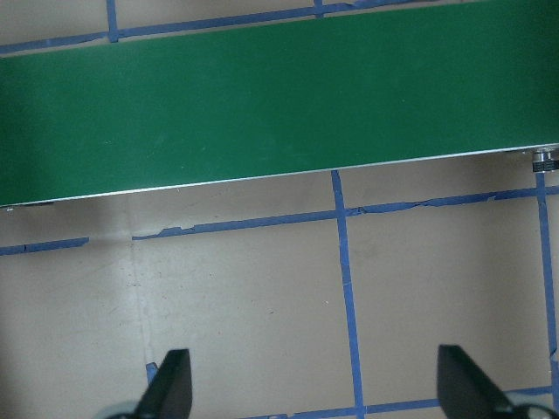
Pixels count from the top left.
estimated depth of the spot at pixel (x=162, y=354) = 0.49 m
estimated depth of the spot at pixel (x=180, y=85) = 0.41 m
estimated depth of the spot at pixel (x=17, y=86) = 0.41 m
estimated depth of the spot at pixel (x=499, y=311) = 0.49 m
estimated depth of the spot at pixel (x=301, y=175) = 0.48 m
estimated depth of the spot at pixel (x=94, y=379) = 0.49 m
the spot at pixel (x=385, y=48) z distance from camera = 0.40 m
